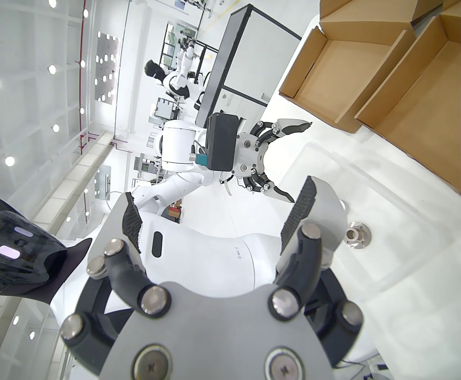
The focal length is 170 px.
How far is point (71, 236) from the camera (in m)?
4.38
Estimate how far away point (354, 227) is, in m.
0.35
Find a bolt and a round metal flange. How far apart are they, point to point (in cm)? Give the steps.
Bolt: pixel (72, 325), depth ≈ 5.6 cm
Round metal flange: pixel (357, 238), depth ≈ 32.9 cm
Gap in the image plane ≈ 33.4 cm
Depth gap = 32.9 − 5.6 = 27.3 cm
Distance = √(gap in the image plane² + depth gap²) = √(33.4² + 27.3²) = 43.1 cm
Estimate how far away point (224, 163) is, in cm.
20.3
